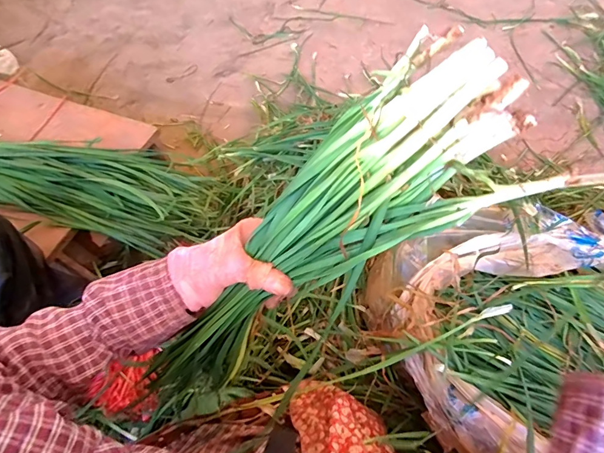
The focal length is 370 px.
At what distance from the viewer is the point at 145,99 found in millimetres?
1230

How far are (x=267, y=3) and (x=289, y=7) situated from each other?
0.082 m

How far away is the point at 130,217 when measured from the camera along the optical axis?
686 millimetres

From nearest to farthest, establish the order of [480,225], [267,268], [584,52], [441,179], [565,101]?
[441,179] → [267,268] → [480,225] → [565,101] → [584,52]

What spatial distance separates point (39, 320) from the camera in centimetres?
37.4

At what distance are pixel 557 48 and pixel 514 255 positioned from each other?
3.498ft

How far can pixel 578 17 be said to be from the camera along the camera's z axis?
1287mm

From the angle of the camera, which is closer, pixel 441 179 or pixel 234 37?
pixel 441 179

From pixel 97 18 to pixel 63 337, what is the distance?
4.741 ft

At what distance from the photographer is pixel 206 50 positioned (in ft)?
4.291

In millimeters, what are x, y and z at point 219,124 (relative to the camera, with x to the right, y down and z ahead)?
(-243, -309, 1151)

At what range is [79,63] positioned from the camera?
132.9cm

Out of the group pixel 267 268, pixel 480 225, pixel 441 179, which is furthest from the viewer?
pixel 480 225

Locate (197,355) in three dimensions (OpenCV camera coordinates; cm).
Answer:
(-10.9, 13.8, 41.3)

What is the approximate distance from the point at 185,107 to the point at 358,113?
3.398 ft

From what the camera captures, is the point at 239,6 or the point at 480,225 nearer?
the point at 480,225

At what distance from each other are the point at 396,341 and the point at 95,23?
4.980 feet

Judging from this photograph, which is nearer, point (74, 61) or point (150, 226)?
point (150, 226)

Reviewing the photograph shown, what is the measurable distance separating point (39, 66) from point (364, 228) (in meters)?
1.473

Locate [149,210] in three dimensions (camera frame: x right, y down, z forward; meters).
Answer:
(-0.265, -0.029, 0.685)

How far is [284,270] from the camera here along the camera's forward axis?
353 millimetres

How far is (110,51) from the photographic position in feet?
4.383

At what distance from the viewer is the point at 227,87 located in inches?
47.86
